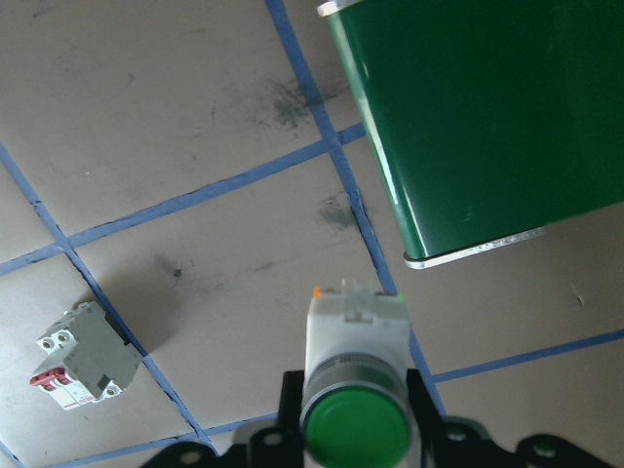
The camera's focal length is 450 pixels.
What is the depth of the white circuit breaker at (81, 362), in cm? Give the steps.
True size ≈ 7.8 cm
Endpoints: (48, 329), (114, 395)
Size in pixels = √((114 - 48)² + (395 - 329)²) = 93 px
Distance from the camera = focal length · true size / size in pixels = 450 · 7.8 / 93 = 37.7 cm
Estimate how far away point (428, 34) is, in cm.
22.3
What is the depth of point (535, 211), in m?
0.256
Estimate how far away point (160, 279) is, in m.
0.387
